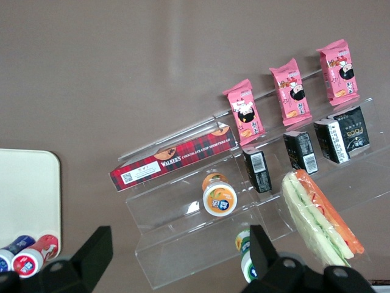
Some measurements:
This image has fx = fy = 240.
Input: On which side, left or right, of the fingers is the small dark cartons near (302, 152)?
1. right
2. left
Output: 1
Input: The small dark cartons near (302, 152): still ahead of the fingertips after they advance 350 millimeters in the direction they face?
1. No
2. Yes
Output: 1
